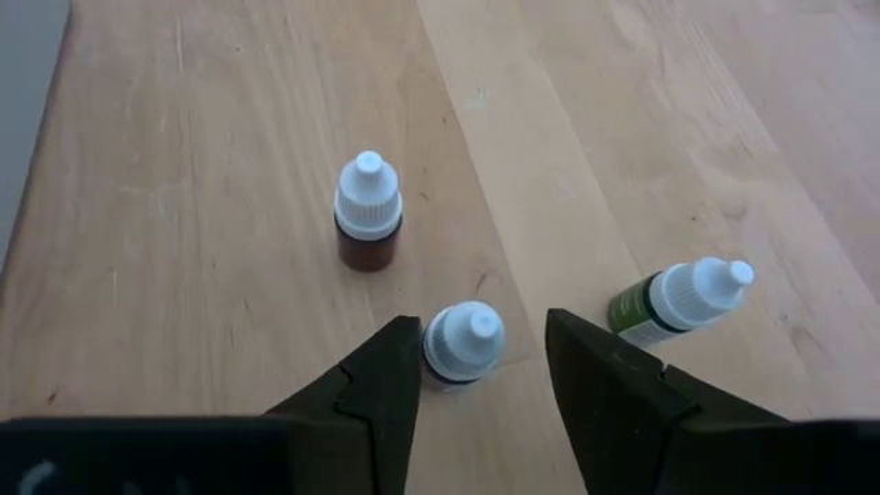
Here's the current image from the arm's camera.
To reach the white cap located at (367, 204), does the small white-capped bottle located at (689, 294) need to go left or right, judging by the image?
left
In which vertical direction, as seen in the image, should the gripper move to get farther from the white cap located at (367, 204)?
down
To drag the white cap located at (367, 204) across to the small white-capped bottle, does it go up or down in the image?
down
